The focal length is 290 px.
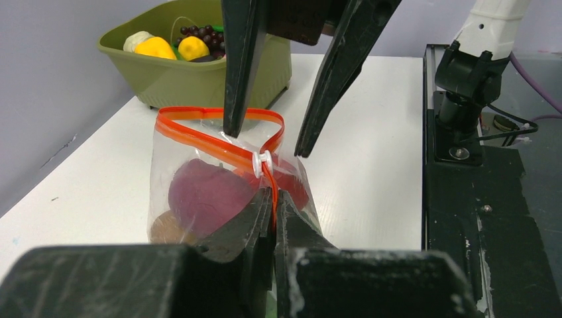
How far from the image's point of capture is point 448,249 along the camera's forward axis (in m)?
0.371

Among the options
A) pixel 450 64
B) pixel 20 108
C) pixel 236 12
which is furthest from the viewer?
pixel 20 108

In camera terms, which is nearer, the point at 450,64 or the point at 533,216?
the point at 533,216

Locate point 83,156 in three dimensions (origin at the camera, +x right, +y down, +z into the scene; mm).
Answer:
(-429, -14, 605)

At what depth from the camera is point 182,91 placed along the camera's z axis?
1.786 feet

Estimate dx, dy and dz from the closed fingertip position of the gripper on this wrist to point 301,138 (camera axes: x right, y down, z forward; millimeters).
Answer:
(13, -29, 6)

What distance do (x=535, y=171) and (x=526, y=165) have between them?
14 mm

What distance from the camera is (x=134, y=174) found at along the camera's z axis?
0.546 m

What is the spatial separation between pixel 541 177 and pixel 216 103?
21.04 inches

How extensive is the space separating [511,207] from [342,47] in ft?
1.346

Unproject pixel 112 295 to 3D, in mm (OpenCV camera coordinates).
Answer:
(-18, 14, 30)

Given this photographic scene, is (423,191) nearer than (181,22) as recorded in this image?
Yes

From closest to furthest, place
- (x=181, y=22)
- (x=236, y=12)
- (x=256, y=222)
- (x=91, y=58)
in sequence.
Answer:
(x=256, y=222) → (x=236, y=12) → (x=91, y=58) → (x=181, y=22)

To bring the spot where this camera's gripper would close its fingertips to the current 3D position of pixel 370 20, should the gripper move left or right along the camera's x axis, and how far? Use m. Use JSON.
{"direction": "right", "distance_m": 0.043}

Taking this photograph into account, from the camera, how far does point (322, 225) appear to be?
0.421 m

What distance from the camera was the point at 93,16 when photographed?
657mm

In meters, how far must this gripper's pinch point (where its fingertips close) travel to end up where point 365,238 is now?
0.289

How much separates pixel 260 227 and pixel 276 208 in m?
0.023

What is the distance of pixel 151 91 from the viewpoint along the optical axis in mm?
610

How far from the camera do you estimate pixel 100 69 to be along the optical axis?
0.695 meters

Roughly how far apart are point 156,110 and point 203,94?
0.238m

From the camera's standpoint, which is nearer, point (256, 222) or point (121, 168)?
point (256, 222)

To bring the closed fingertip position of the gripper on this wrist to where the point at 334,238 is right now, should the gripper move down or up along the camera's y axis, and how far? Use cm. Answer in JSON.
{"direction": "down", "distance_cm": 9.0}

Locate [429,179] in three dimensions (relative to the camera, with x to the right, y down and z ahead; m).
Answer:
(0.226, 0.027, 0.449)

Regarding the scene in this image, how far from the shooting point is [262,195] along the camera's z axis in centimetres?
13.4

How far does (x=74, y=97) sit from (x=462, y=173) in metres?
0.800

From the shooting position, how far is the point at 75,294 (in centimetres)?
3.0
